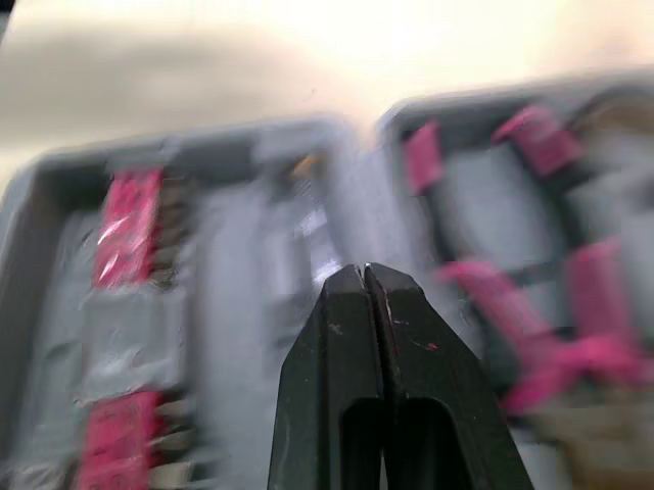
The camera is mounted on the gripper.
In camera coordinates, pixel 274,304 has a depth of 12 cm.
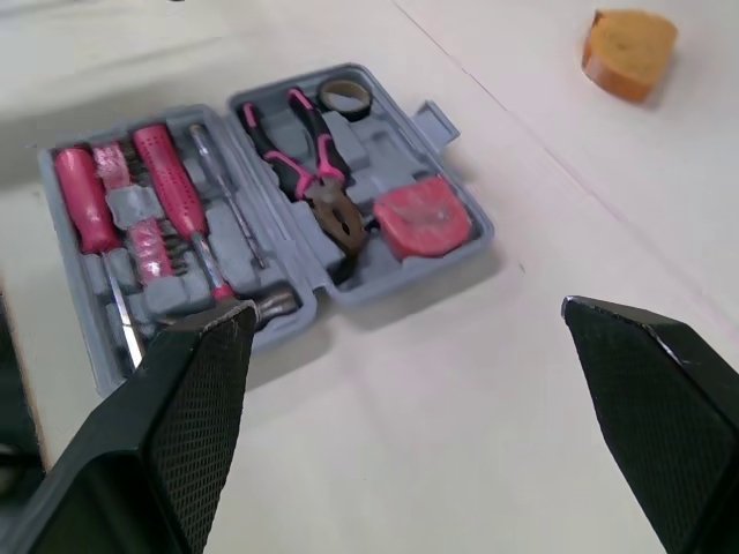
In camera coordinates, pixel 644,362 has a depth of 7 cm.
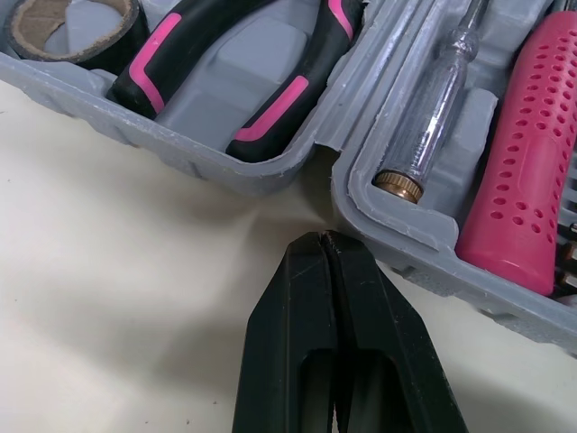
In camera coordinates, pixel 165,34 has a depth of 11 cm.
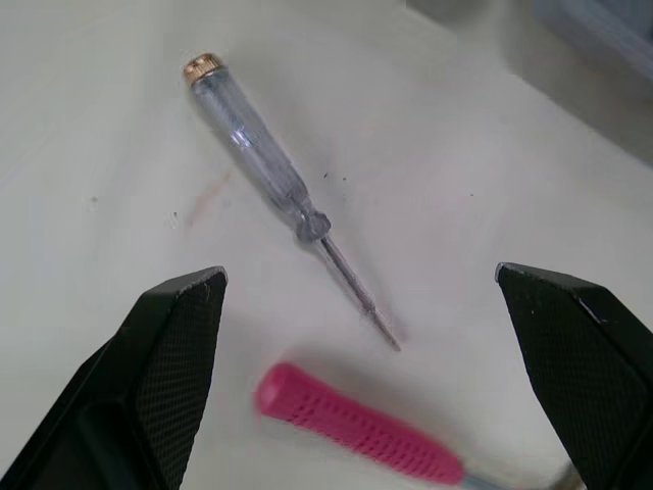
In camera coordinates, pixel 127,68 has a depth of 13 cm.
